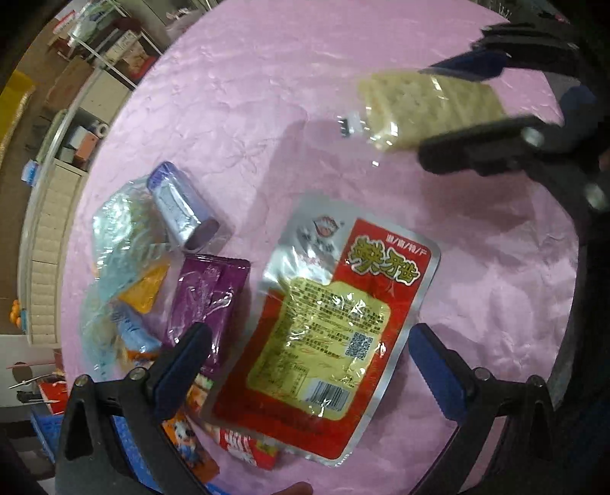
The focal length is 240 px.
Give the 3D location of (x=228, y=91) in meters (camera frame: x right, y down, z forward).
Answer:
(-0.093, -0.190, 0.211)

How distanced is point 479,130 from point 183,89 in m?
0.353

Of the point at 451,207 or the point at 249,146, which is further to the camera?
the point at 249,146

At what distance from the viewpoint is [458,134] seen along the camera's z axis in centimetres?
6.4

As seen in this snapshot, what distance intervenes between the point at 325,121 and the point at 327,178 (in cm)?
6.0

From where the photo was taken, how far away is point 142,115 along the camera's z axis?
0.809ft

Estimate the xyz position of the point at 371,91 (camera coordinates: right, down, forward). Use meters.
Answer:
(0.034, -0.088, 0.100)

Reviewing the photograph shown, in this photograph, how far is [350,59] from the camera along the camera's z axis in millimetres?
185

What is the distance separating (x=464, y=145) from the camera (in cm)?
6.1

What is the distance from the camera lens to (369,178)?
0.161 m

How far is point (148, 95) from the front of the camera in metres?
0.256

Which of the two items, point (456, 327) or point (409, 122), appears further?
point (456, 327)

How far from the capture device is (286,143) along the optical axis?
0.608ft

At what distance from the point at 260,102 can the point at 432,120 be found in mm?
176

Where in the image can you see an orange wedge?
[145, 293]

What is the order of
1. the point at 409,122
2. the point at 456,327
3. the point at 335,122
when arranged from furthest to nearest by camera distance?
the point at 335,122 > the point at 456,327 > the point at 409,122

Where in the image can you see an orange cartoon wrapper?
(191, 453)

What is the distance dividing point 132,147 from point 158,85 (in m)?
0.131

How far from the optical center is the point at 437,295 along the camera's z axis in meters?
0.135
